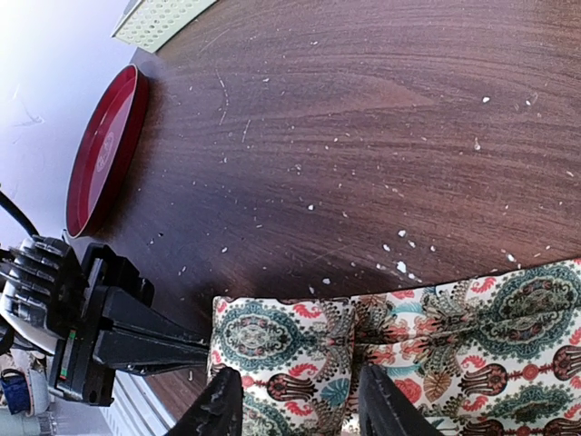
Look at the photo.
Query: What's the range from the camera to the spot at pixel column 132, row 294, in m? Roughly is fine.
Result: 0.20
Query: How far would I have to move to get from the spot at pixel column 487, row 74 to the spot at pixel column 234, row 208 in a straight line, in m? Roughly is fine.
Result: 0.18
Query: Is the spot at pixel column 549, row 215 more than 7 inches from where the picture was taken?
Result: No.
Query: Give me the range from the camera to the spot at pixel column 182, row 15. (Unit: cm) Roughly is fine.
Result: 35
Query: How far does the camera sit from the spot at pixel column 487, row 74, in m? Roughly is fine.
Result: 0.12
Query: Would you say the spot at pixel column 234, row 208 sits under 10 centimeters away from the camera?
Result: No.
